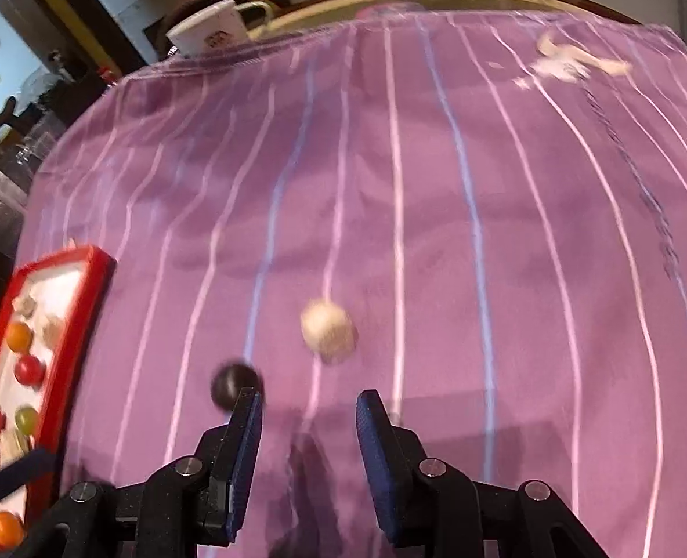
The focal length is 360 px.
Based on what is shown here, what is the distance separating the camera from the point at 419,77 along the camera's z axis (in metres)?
0.286

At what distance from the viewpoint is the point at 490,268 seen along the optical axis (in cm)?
17.4

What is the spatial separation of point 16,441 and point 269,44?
0.531 metres

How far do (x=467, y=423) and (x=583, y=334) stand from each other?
0.071 metres

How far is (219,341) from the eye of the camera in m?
0.197

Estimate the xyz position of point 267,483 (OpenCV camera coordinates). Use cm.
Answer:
(-3.4, 9.7, 14.6)

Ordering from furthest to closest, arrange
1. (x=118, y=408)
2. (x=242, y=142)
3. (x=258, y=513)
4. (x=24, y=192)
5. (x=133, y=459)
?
(x=24, y=192), (x=242, y=142), (x=118, y=408), (x=133, y=459), (x=258, y=513)

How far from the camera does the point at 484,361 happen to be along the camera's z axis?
152 mm

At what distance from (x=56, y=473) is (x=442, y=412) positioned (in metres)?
0.279

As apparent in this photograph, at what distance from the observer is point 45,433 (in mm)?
172

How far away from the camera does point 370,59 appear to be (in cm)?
31.7

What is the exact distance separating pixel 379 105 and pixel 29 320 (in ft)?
1.395

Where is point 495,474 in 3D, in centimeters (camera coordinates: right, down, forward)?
(6.7, 8.0, 12.4)

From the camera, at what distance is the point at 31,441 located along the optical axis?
0.647 ft

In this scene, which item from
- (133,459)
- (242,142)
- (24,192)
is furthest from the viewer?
(24,192)

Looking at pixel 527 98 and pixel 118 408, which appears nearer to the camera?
pixel 118 408

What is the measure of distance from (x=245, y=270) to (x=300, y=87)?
0.690 ft

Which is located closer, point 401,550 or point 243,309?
point 401,550

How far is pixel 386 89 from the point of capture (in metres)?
0.284

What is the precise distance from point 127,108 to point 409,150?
0.403 meters

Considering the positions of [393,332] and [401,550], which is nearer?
[401,550]

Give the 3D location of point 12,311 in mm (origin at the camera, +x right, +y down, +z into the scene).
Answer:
(-398, 30, 291)

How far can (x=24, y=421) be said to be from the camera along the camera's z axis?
0.188 meters
